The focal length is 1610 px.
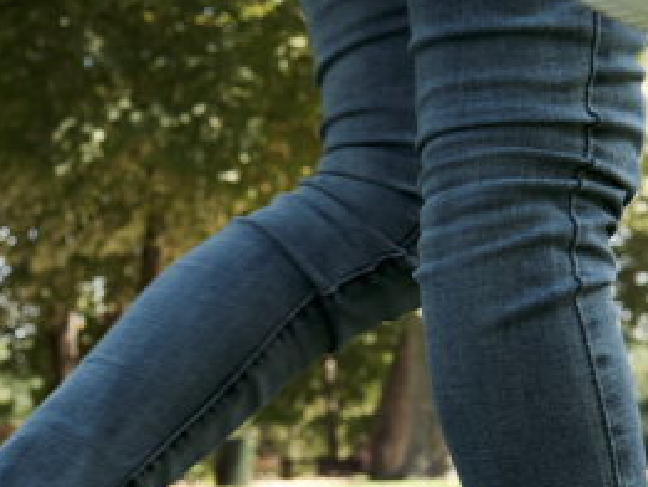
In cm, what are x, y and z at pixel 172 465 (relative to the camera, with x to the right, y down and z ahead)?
(-15, 22, 156)

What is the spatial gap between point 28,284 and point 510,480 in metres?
18.0

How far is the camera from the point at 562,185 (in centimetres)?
147

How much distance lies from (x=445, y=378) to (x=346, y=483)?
1939 centimetres

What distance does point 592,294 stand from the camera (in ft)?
4.81

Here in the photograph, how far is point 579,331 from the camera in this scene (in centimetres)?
144

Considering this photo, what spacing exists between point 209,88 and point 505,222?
13266 mm

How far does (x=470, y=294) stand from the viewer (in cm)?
144

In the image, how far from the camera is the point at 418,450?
72.5ft

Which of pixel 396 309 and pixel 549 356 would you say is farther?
pixel 396 309

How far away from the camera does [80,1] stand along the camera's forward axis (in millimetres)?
14750

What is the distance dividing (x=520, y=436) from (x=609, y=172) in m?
0.26

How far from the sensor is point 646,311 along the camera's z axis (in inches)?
1098

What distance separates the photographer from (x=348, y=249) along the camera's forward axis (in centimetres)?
165

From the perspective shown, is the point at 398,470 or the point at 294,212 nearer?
the point at 294,212

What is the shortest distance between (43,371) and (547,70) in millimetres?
22942

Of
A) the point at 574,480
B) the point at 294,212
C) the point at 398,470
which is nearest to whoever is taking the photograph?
the point at 574,480

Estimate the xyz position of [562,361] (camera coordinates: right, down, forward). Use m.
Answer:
(0.20, 0.10, 1.42)

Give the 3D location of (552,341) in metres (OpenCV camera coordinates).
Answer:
(0.19, 0.09, 1.42)

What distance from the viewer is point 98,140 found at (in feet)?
46.4

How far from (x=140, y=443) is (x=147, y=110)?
12744 mm

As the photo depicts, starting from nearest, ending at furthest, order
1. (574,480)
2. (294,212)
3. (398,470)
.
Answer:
1. (574,480)
2. (294,212)
3. (398,470)
